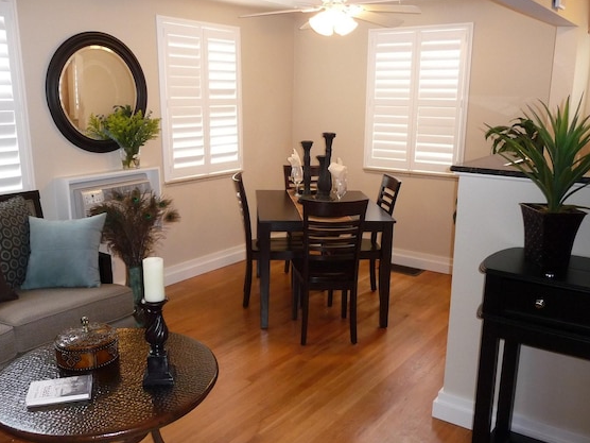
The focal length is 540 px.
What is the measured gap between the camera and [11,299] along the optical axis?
2.94 m

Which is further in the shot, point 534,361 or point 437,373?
point 437,373

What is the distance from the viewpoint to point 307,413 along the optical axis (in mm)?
2763

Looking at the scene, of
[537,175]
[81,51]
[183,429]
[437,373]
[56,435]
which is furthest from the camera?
[81,51]

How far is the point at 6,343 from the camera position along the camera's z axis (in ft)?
8.70

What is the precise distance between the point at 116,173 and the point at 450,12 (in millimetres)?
3075

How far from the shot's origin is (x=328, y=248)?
347 centimetres

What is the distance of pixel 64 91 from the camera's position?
372 centimetres

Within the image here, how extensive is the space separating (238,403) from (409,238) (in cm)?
292

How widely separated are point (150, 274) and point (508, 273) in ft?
4.24

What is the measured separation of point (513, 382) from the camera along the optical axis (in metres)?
2.47

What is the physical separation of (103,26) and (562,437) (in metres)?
3.83

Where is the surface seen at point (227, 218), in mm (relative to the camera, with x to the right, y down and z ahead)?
(-653, -30, 5253)

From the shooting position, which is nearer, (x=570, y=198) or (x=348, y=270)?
(x=570, y=198)

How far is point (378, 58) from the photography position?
512 cm

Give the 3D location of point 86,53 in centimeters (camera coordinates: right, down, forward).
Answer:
(-147, -118, 382)

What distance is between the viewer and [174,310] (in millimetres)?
4108

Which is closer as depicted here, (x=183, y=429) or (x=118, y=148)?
(x=183, y=429)

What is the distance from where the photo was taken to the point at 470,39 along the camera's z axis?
4.62 m

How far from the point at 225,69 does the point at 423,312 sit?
108 inches

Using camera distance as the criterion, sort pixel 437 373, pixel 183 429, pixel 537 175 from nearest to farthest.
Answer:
1. pixel 537 175
2. pixel 183 429
3. pixel 437 373

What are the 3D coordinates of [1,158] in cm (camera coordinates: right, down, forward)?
(-187, -40, 344)

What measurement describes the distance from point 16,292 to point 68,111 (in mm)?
1362
